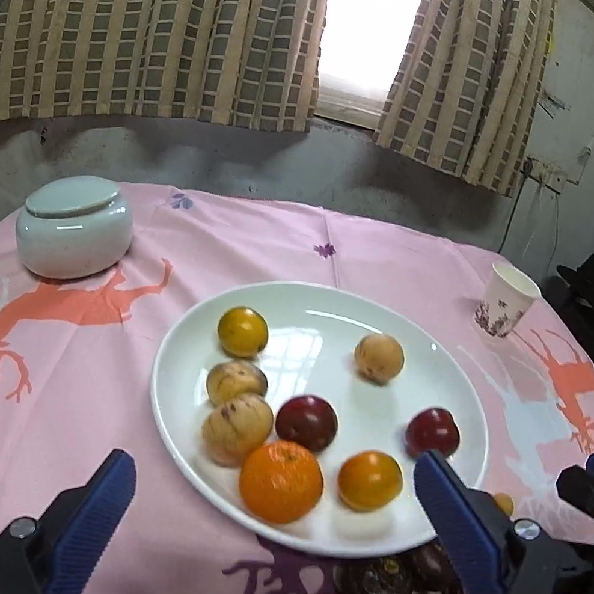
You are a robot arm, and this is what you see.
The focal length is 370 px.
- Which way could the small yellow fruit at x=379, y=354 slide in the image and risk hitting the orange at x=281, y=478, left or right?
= left
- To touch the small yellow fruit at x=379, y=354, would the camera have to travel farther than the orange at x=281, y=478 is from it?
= yes
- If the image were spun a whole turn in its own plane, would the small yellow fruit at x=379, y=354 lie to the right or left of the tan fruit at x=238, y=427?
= right
